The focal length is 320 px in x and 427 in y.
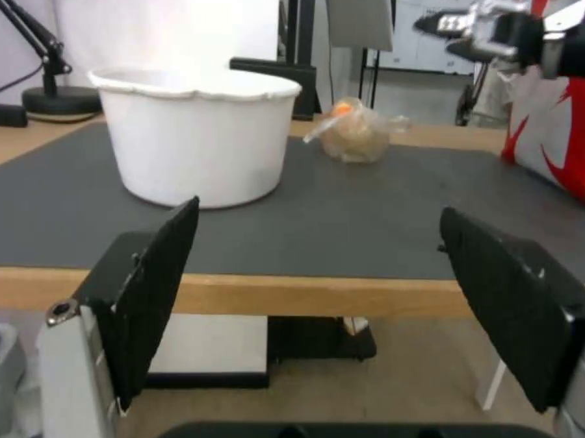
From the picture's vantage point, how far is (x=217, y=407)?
3.615ft

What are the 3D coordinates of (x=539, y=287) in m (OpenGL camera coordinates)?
(0.060, -0.013, -0.076)

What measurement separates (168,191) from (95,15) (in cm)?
68.3

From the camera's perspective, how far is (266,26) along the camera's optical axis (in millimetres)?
795

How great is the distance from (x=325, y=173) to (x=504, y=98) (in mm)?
2190

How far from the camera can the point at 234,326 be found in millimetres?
1113

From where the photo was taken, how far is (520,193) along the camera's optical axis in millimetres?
433

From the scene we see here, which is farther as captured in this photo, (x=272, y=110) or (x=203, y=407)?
(x=203, y=407)

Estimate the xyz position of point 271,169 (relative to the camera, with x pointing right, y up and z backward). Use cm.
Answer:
(-2.2, 4.1, -34.4)

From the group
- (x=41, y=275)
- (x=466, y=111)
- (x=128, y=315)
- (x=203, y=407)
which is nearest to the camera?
(x=128, y=315)

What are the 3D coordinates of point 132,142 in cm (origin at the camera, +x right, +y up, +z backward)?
(-15.1, 5.4, -29.6)

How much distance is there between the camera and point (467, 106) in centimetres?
230.6

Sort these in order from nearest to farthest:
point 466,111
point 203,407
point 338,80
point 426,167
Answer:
point 426,167 < point 203,407 < point 466,111 < point 338,80

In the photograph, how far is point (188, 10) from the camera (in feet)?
2.533

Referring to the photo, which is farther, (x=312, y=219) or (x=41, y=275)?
(x=312, y=219)

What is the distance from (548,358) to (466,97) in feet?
8.724

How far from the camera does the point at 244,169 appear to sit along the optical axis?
12.36 inches

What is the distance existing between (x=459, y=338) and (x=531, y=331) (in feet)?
5.191

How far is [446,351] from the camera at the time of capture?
1.376 m

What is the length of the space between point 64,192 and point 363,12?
1851mm

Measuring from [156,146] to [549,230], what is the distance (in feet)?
1.360

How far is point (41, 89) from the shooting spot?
2.145 ft
